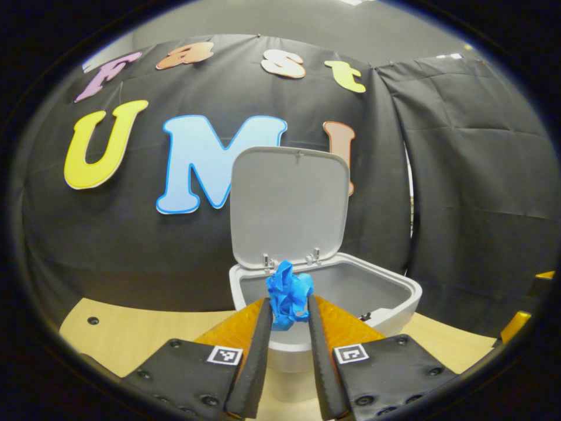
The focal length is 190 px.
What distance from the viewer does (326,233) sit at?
13.39 inches

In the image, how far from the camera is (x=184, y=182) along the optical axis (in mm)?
472

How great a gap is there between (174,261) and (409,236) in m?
1.079

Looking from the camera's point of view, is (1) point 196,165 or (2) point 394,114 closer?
(1) point 196,165

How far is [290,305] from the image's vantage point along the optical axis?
122mm

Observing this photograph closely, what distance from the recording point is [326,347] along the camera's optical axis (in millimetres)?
63

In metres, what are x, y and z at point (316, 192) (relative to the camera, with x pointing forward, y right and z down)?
(0.322, 0.063, -0.036)

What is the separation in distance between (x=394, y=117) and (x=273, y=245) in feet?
3.493

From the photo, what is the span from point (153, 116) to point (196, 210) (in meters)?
0.381

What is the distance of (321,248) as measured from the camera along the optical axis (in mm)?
337

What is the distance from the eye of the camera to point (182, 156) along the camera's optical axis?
462mm

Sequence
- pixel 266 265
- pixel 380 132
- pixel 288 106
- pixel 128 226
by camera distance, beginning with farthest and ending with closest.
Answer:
1. pixel 380 132
2. pixel 288 106
3. pixel 128 226
4. pixel 266 265

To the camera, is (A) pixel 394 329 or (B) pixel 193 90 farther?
(B) pixel 193 90

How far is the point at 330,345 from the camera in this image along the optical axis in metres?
0.064

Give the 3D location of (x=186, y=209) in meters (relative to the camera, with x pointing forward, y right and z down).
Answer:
(0.479, -0.265, -0.004)

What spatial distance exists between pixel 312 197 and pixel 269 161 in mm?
103

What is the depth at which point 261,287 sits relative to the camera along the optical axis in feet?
0.912

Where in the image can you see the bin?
[388, 309]
